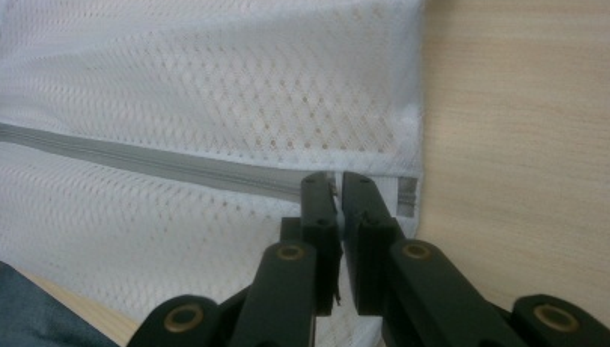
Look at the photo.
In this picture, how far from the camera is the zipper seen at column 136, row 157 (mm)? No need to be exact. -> Maybe 212 millimetres.
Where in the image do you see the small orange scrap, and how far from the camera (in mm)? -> I don't see a small orange scrap.
